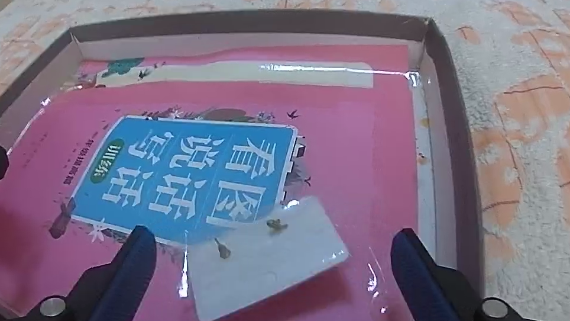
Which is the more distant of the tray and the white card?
I think the tray.
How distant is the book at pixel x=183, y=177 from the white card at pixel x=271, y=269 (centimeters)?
Roughly 7.6 cm.
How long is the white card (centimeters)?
I'd say 6.3 cm.
